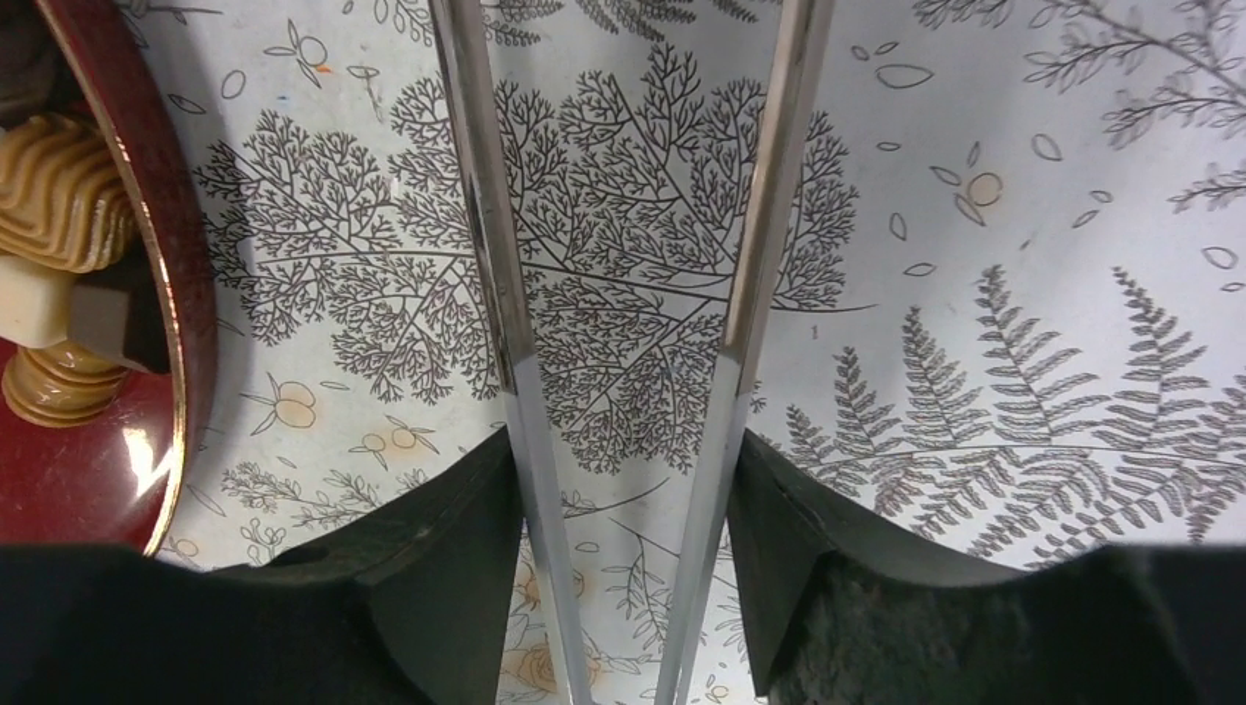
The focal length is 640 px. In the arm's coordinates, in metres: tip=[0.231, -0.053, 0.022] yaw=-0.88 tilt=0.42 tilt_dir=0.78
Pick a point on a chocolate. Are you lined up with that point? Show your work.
Chocolate: at (115, 301)
Going straight down, the gripper lands at: (629, 395)
Error right in the image ≈ -0.108 m
Error up in the image ≈ 0.036 m
Image right, in the arm's axes = (cos(yaw), sin(yaw)) = (cos(-0.88), sin(-0.88)) = (0.637, -0.771)
Image up, in the arm's axes = (-sin(yaw), cos(yaw)) = (0.771, 0.637)
Move = error right · image right + error up · image up = -0.108 · (0.637, -0.771) + 0.036 · (0.771, 0.637) = (-0.041, 0.106) m
New position = tip + move = (0.231, -0.053) + (-0.041, 0.106) = (0.190, 0.053) m
Distance to move = √((-0.041)² + 0.106²) = 0.114 m
Lined up (within 0.02 m)? 0.114 ≥ 0.02, so no
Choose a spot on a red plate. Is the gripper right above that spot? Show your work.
Red plate: at (93, 476)
Going straight down, the gripper lands at: (629, 395)
Error right in the image ≈ -0.156 m
Error up in the image ≈ -0.027 m
Image right, in the arm's axes = (cos(yaw), sin(yaw)) = (cos(-0.88), sin(-0.88)) = (0.637, -0.771)
Image up, in the arm's axes = (-sin(yaw), cos(yaw)) = (0.771, 0.637)
Move = error right · image right + error up · image up = -0.156 · (0.637, -0.771) + (-0.027) · (0.771, 0.637) = (-0.120, 0.103) m
New position = tip + move = (0.231, -0.053) + (-0.120, 0.103) = (0.111, 0.050) m
Distance to move = √((-0.120)² + 0.103²) = 0.158 m
Lined up (within 0.02 m)? 0.158 ≥ 0.02, so no
